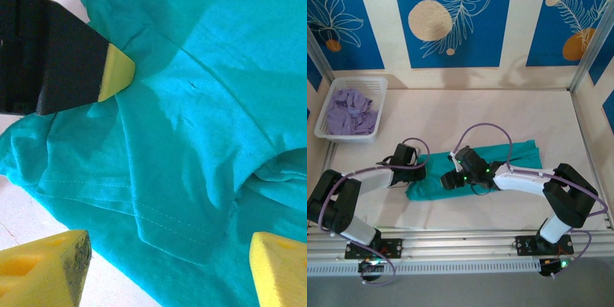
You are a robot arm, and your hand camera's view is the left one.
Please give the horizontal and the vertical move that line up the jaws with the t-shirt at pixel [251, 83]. 4.3 cm to the right, 4.6 cm up
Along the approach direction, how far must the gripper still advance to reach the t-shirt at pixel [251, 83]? 6.8 cm
